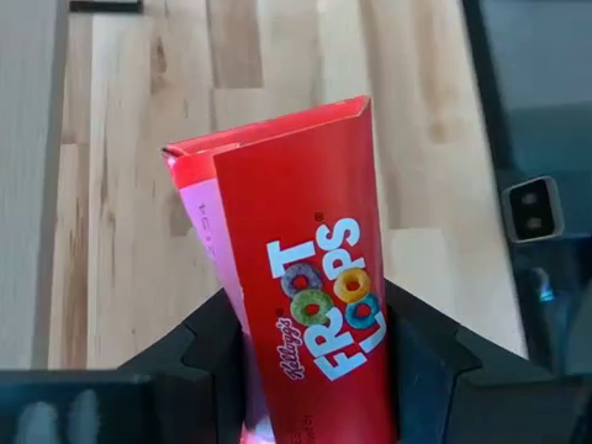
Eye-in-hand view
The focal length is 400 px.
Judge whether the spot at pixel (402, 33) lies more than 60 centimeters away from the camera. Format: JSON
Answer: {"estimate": false}
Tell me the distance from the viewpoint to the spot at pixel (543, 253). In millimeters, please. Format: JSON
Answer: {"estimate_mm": 298}
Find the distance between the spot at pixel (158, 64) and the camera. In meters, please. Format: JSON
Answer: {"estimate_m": 0.309}
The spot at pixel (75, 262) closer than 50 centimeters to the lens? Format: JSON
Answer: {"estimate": true}
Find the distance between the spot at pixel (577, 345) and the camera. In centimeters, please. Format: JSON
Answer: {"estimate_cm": 32.5}
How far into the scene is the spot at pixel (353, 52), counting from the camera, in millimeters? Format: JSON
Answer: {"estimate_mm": 338}
